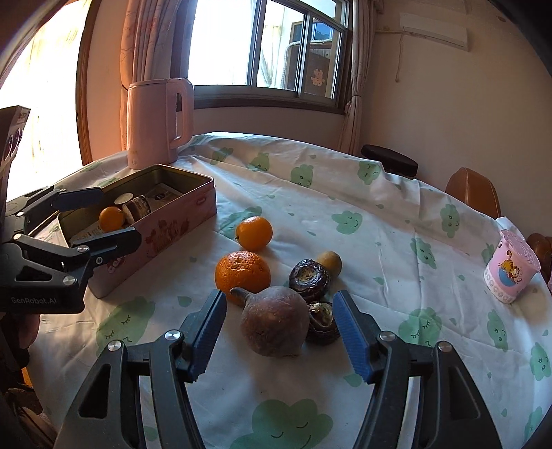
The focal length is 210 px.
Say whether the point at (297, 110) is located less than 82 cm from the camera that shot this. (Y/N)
N.
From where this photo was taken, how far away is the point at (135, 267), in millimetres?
180 mm.
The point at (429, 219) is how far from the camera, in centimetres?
29.1 cm.
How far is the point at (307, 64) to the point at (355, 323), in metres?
2.042 m.
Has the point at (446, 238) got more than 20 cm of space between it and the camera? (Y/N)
Y.
